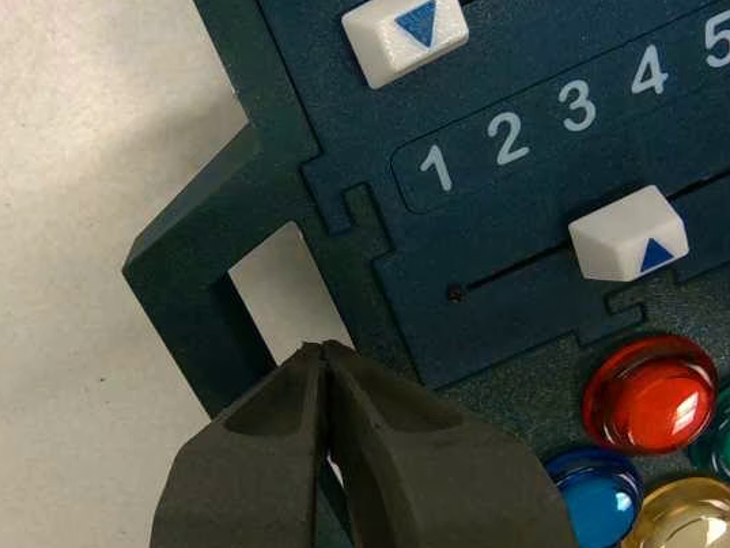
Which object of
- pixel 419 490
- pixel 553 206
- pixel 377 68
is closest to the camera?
pixel 419 490

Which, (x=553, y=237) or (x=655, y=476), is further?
(x=655, y=476)

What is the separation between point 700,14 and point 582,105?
0.028m

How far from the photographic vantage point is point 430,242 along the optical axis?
12.9 centimetres

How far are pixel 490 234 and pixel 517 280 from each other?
1.4 cm

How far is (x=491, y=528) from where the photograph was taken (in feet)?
0.239

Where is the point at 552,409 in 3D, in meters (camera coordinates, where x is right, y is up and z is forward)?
(0.046, -0.034, 0.154)

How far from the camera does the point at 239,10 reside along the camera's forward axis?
0.104 metres

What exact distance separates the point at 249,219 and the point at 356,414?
4.5 cm

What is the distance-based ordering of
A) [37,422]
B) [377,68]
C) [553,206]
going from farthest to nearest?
[37,422] > [553,206] > [377,68]

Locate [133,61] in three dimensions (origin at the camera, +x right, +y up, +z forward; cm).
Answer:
(-7.4, 6.9, 18.0)

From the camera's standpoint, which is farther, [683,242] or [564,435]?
[564,435]

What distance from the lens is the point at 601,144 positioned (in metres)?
0.129

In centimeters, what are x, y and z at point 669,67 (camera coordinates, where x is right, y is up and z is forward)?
(6.0, 4.2, 12.6)

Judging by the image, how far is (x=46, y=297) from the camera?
19.9 centimetres

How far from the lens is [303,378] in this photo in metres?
0.111

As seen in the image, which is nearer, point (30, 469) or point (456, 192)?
point (456, 192)

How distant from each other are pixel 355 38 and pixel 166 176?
112 mm

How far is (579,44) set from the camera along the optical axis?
120mm

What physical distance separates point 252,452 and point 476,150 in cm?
7.5

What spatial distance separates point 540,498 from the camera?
0.246 feet

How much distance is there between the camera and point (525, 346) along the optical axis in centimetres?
14.5

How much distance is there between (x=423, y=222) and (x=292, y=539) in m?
0.074
